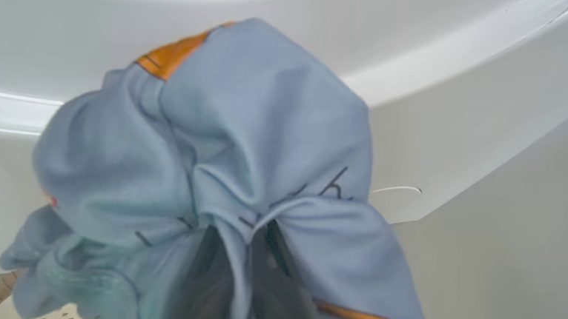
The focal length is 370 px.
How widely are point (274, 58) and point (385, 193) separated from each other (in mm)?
289

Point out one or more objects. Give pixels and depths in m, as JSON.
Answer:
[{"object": "clothes", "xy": [225, 151], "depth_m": 0.085}]

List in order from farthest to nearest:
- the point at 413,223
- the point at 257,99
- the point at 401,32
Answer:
the point at 413,223 → the point at 401,32 → the point at 257,99

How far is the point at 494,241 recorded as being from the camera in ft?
1.60

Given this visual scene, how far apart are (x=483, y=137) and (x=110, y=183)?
0.946 ft

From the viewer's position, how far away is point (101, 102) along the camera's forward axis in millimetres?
88

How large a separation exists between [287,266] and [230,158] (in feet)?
0.09

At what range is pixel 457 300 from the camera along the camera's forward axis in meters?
0.44

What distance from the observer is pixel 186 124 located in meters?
0.09

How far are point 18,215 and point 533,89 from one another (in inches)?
13.40

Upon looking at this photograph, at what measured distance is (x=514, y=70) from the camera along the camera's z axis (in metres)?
0.22

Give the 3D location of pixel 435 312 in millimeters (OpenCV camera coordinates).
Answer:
(168, 172, 421)

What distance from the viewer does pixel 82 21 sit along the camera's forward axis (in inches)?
5.59

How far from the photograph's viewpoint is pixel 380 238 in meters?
0.10

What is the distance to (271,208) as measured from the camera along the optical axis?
90 millimetres

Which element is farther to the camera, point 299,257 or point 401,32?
point 401,32

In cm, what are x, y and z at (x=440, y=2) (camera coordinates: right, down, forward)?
(7.6, -7.6, 18.2)

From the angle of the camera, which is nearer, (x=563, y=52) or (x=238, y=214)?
(x=238, y=214)
